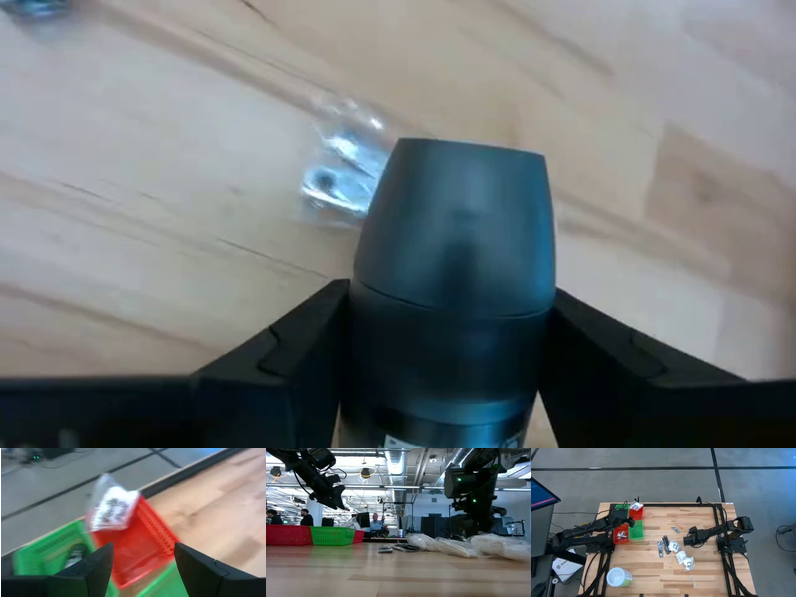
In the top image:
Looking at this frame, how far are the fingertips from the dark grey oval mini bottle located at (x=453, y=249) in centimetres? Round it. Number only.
4
